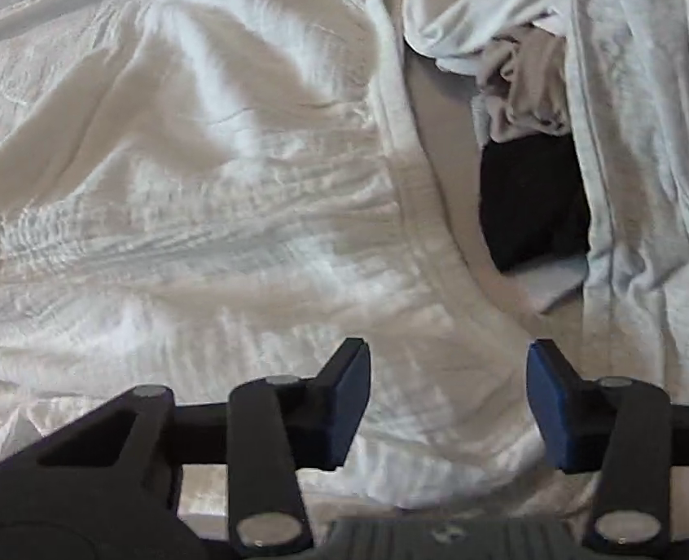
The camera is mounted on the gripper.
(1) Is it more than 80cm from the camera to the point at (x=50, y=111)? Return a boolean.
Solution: False
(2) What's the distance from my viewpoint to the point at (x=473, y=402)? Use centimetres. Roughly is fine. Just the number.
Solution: 21
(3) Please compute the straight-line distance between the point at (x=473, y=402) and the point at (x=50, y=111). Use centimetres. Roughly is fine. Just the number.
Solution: 31
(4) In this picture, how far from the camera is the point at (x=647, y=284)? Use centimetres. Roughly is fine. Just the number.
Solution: 23
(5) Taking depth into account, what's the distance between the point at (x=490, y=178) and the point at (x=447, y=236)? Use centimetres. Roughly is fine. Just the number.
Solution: 3
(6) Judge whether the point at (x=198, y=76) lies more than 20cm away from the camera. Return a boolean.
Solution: True
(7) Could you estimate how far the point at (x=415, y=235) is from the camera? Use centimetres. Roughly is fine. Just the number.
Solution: 27
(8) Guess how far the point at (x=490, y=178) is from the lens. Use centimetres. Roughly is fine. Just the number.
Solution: 26
